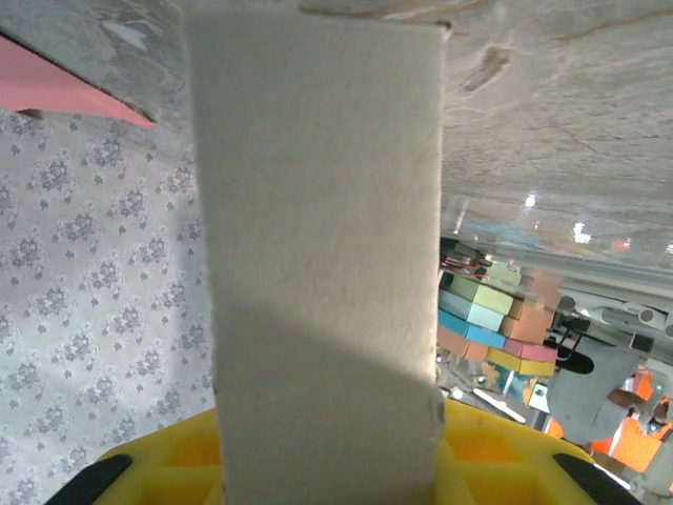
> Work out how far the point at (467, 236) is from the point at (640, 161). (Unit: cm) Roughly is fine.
From the point at (467, 236) to the point at (640, 161) it is 26 centimetres.
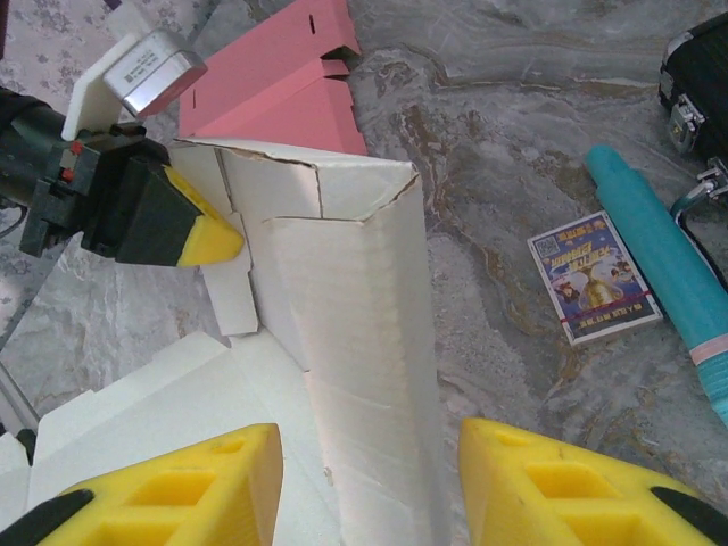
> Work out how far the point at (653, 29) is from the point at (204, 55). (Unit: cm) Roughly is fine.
From the point at (653, 29) to the point at (204, 55) it is 62 centimetres.
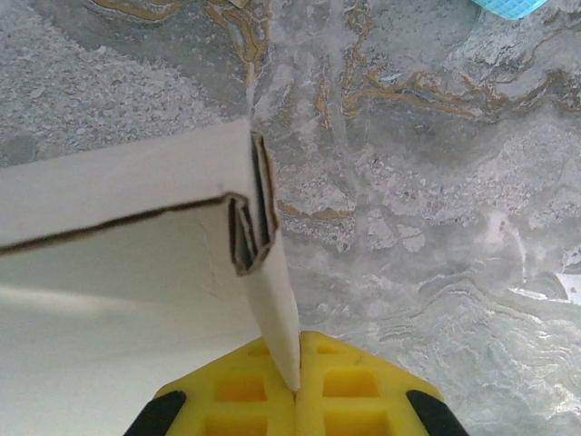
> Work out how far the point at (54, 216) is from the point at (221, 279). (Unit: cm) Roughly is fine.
From the point at (54, 216) to the point at (221, 279) it is 6 centimetres.
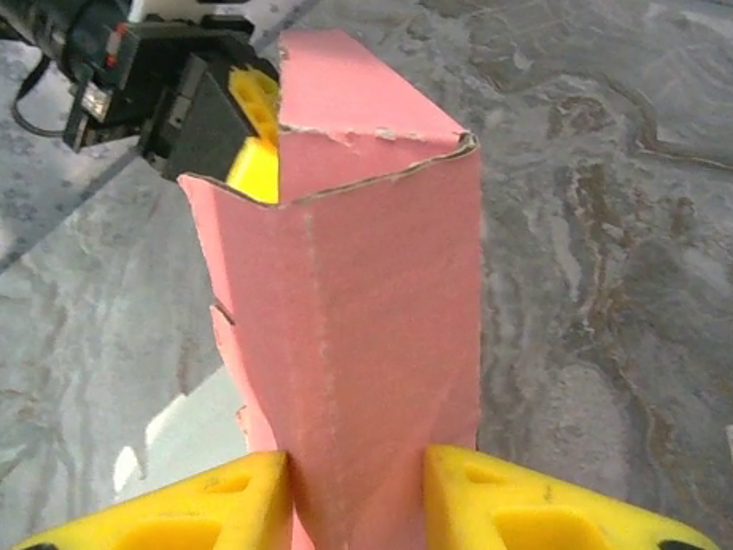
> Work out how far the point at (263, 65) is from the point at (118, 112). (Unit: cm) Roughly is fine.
From the point at (263, 65) to the point at (118, 112) it is 7 centimetres.
